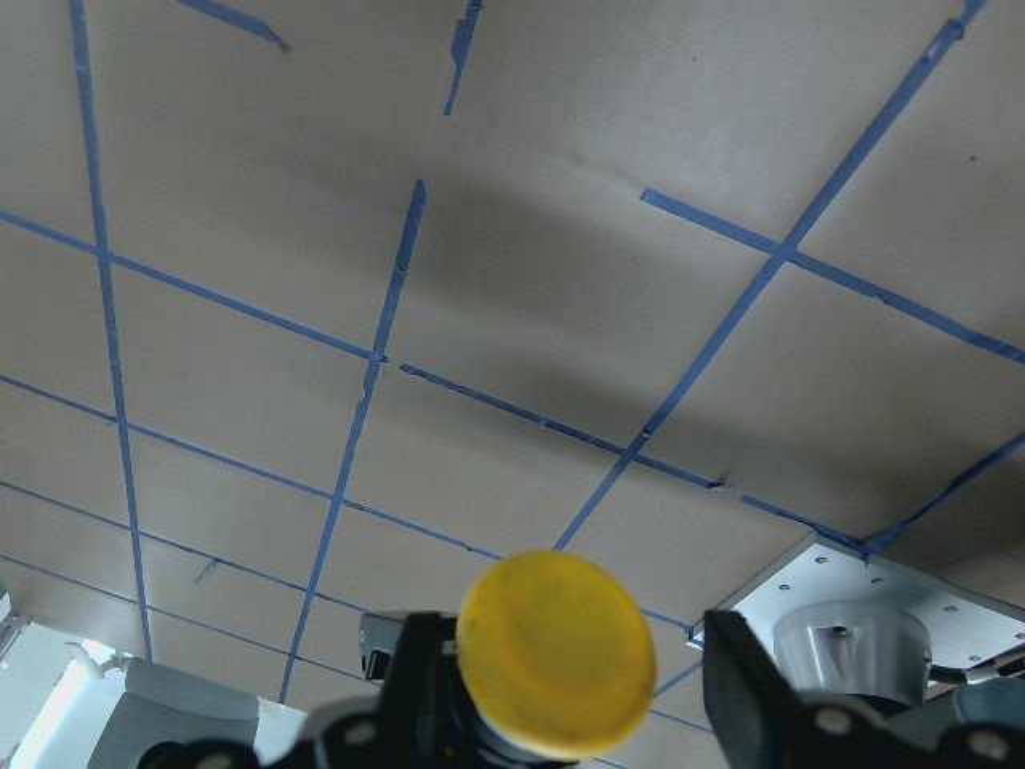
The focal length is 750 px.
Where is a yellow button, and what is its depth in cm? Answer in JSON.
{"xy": [556, 652], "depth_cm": 18.5}
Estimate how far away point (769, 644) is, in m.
0.810
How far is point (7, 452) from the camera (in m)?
0.874
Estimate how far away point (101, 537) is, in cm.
98.7
